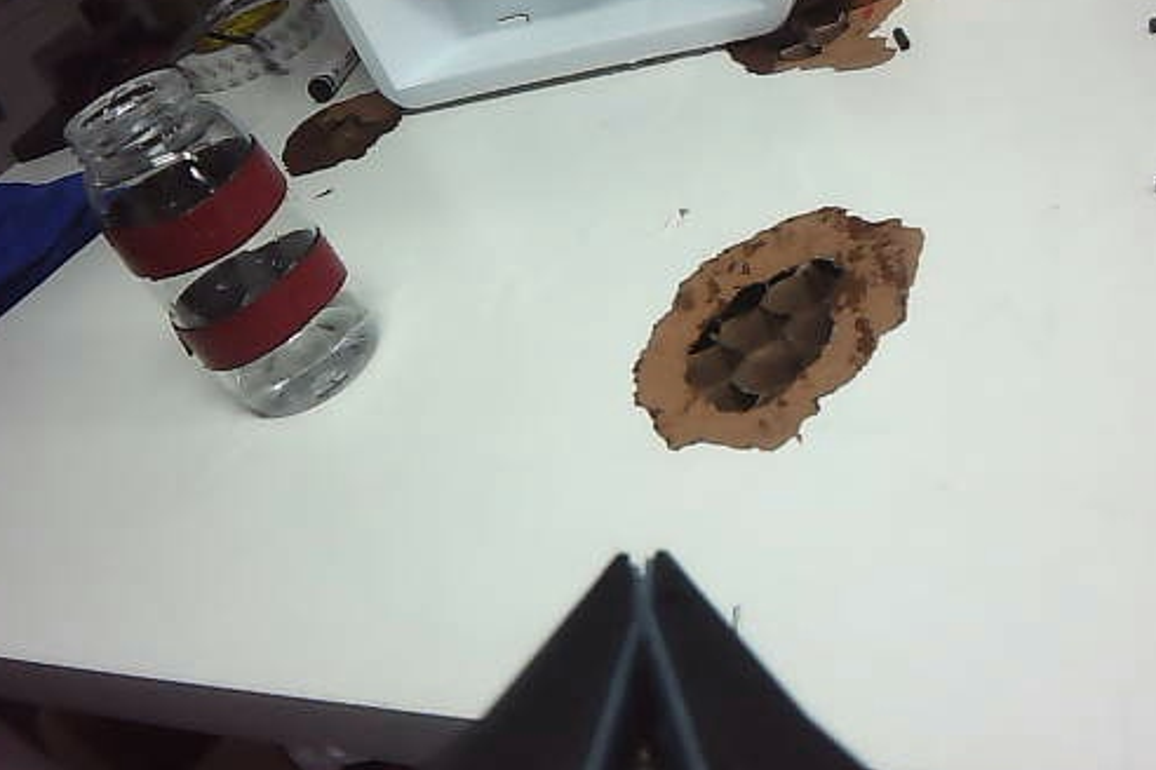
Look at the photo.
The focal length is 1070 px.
Query: Tell me which way the bottle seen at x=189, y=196 should move sideways to be centred in the frame.
[A] right
[B] left
Result: [A] right
Query: Is the bottle narrow enough for a parallel gripper with a 12 cm stroke?
[A] No
[B] Yes
Result: [B] Yes
